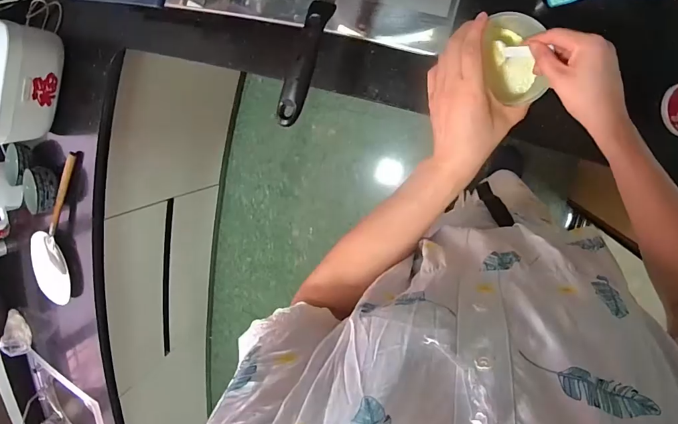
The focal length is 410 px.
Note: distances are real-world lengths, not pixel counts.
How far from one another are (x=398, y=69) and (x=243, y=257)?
50.14 inches

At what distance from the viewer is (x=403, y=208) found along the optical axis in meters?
0.414

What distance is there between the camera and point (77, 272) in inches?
39.17

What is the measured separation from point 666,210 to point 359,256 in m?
0.310

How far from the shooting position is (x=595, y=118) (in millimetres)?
318

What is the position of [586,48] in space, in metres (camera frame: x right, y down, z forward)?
(0.223, -0.150, 0.307)

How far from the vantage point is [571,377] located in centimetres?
20.6

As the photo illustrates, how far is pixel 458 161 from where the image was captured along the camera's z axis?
15.71 inches

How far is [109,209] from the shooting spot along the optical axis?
3.309 feet

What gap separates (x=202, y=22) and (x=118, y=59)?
0.966ft

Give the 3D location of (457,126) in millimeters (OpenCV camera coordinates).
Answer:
(116, -84, 389)

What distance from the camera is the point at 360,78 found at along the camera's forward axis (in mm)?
661

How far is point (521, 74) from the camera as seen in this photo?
435 millimetres

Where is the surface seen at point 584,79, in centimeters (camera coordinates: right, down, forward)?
(22.2, -12.1, 31.6)

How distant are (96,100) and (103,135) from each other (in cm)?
8.6

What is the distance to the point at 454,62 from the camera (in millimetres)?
380
